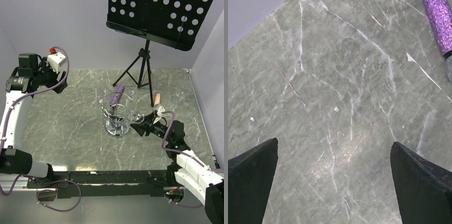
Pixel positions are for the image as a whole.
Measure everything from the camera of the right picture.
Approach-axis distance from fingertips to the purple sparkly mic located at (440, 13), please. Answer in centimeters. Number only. 33.2
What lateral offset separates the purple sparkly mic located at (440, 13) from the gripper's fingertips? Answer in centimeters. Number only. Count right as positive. 18.1
